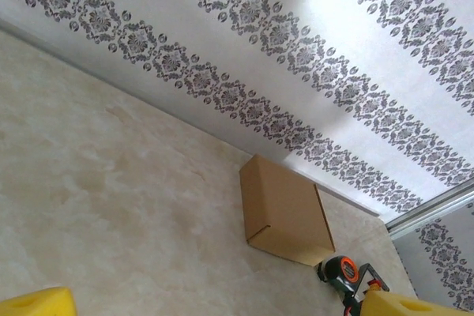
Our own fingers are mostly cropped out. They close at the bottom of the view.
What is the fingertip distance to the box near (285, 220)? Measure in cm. 40.2
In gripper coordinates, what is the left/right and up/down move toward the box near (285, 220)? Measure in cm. right 10.4, down 17.9
